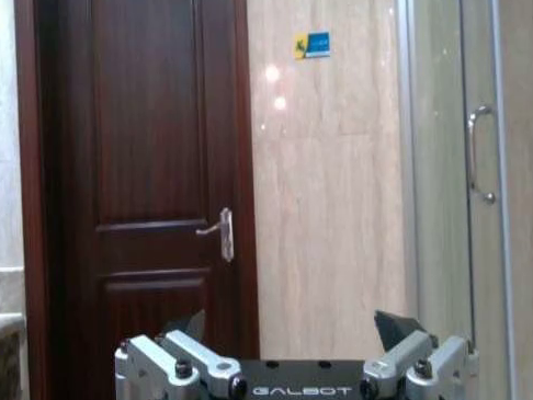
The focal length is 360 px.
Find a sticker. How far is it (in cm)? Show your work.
Pixel: (310, 44)
Opposite edges: (294, 47), (329, 44)
Span in pixels = sqrt((329 - 294)^2 + (47 - 44)^2) = 35 px
Real span: about 12.0 cm
Distance from the camera = focal length * real span / span in pixels = 360 * 12.0 / 35 = 123.4 cm
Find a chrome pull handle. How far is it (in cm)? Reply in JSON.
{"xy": [489, 197], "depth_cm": 76.3}
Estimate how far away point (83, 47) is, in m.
1.337
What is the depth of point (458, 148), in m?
1.133
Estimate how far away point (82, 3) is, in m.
1.341
